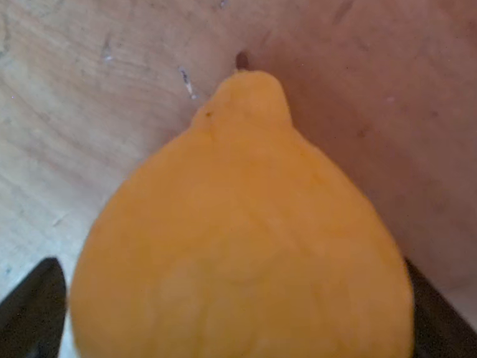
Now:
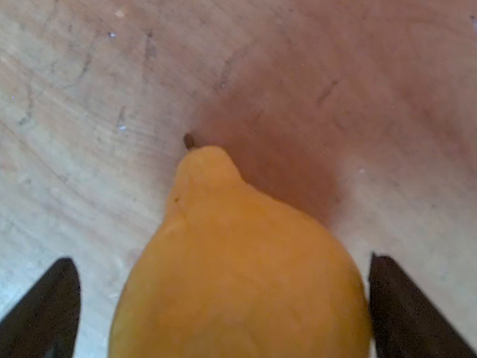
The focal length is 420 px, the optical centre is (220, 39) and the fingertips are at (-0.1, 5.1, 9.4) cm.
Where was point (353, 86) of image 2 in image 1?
out of view
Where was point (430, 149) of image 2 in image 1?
out of view
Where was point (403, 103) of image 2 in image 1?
[442, 15]
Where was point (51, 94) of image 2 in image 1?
[29, 23]
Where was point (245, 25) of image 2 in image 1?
out of view
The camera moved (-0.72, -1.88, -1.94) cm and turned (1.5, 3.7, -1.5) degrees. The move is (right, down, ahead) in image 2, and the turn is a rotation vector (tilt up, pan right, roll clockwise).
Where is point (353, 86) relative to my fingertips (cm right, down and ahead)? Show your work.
In image 1: out of view, so can't triangulate
Estimated depth ≈ 12.4 cm
Right of the camera = (x - centre x) * depth / focal length = (353 - 220) * 12.4 / 420 = 3.9 cm
Down from the camera = (y - centre y) * depth / focal length = (86 - 39) * 12.4 / 420 = 1.4 cm
Offset = (right, down, depth) - fingertips = (3.9, 1.4, 12.4) - (-0.1, 5.1, 9.4) = (4.0, -3.7, 3.0) cm
If I closed now, would that point be between the fingertips? no
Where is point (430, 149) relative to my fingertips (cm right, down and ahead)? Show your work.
In image 1: out of view, so can't triangulate
Estimated depth ≈ 12.1 cm
Right of the camera ≈ 6.1 cm
Down from the camera ≈ 3.0 cm
Offset = (right, down, depth) - fingertips = (6.1, 3.0, 12.1) - (-0.1, 5.1, 9.4) = (6.2, -2.1, 2.7) cm
If I closed now, would that point be between the fingertips? no
